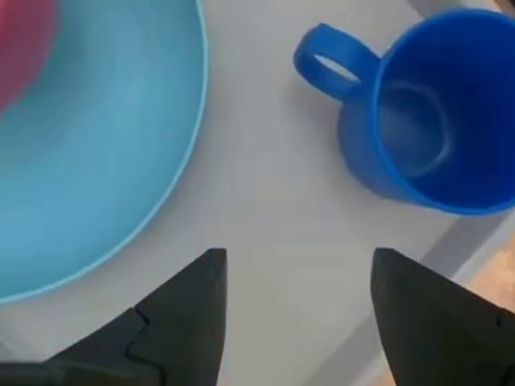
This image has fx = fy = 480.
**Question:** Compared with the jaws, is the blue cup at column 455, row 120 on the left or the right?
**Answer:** Right

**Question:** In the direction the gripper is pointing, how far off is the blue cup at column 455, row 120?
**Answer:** ~17.5 cm

